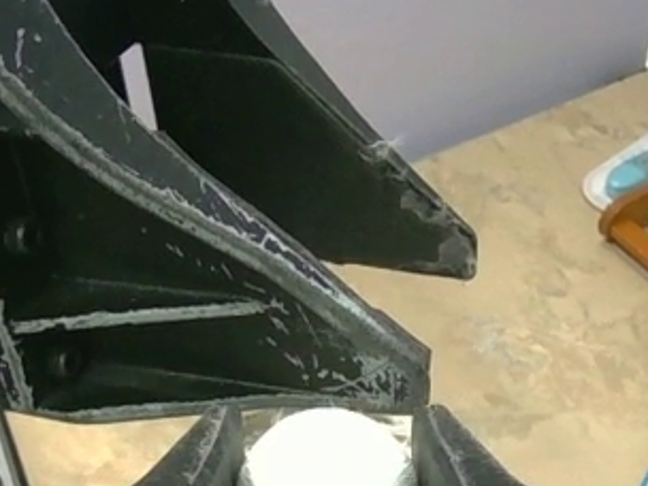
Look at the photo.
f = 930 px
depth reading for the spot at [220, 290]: 17.1 cm
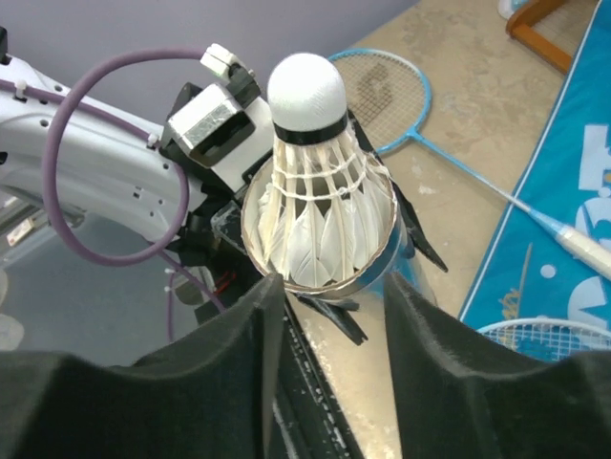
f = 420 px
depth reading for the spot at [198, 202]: 40.5 cm
